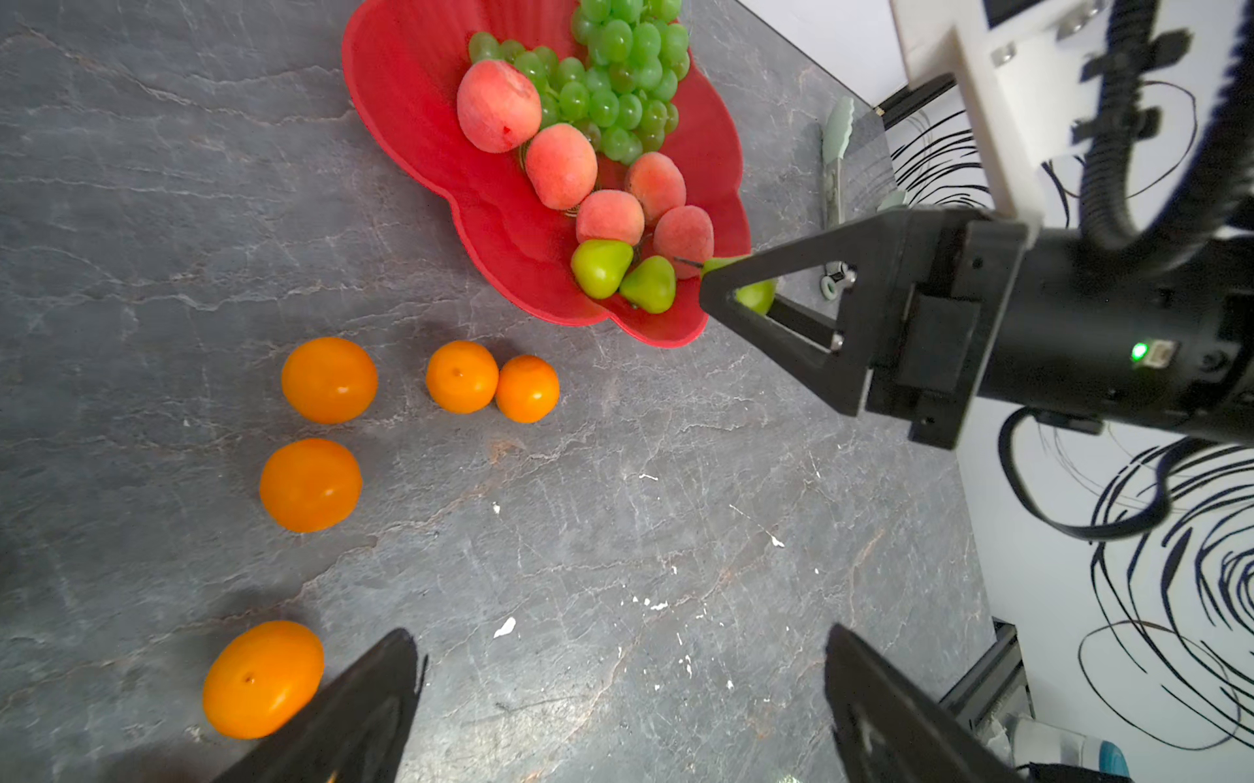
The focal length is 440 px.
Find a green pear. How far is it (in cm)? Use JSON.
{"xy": [646, 289], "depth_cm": 25.1}
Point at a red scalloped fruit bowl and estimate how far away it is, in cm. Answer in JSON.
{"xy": [407, 61], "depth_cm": 21.4}
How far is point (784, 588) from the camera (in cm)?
34.0
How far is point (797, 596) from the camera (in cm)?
34.9
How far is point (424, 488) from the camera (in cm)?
20.7
